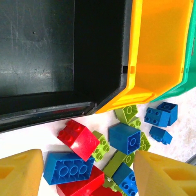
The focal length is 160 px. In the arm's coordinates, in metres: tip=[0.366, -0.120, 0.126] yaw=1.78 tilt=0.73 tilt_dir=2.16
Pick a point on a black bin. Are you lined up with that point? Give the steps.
Black bin: pixel (32, 48)
Where the gripper would land if lowered straight down: (39, 124)
Offset right in the picture ≈ 0.012 m (measured in the arm's xy plane; from this camera angle, the point appears left of the landing spot)
Offset up in the picture ≈ 0.071 m
Picture right, in the arm's axes = (cos(yaw), sin(yaw)) = (cos(1.78), sin(1.78)) = (-0.208, 0.978)
Picture up, in the arm's axes = (-sin(yaw), cos(yaw)) = (-0.978, -0.208)
Move = offset right · picture right + offset up · picture up = 0.012 · (-0.208, 0.978) + 0.071 · (-0.978, -0.208) = (-0.072, -0.003) m
New position = tip + move = (0.366, -0.120) + (-0.072, -0.003) = (0.294, -0.123) m
Length of the move = √((-0.072)² + (-0.003)²) = 0.072 m
Lined up (within 0.02 m)? 0.072 ≥ 0.02, so no
